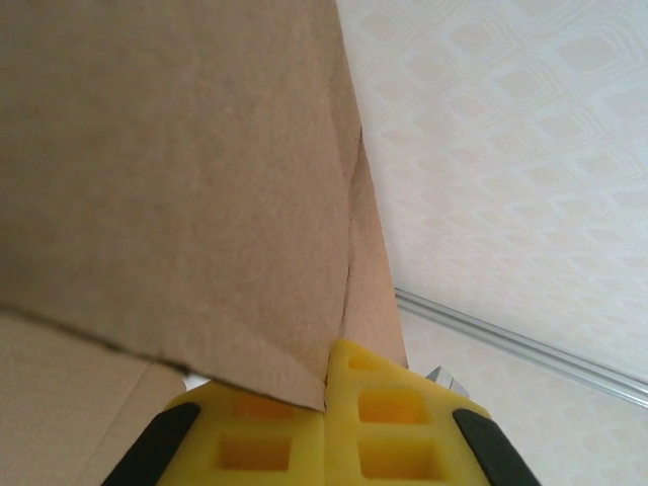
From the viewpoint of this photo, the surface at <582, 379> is 0.694 metres away.
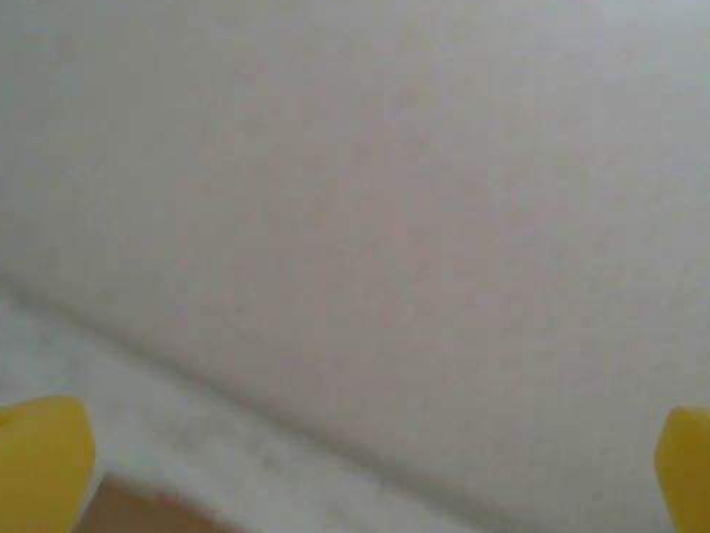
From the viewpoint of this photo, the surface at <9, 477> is 0.077 metres away.
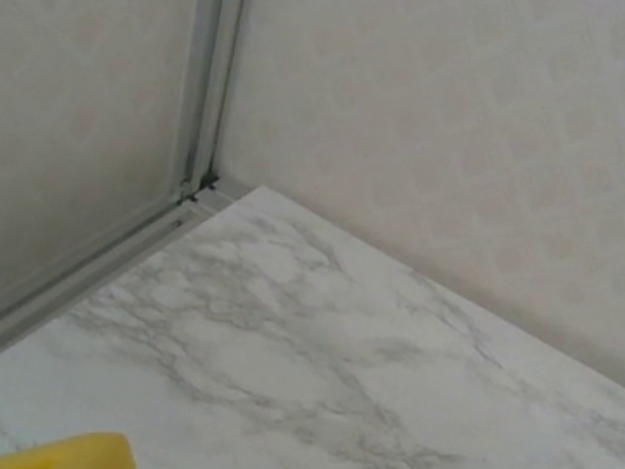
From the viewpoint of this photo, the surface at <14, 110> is 0.471 metres away.
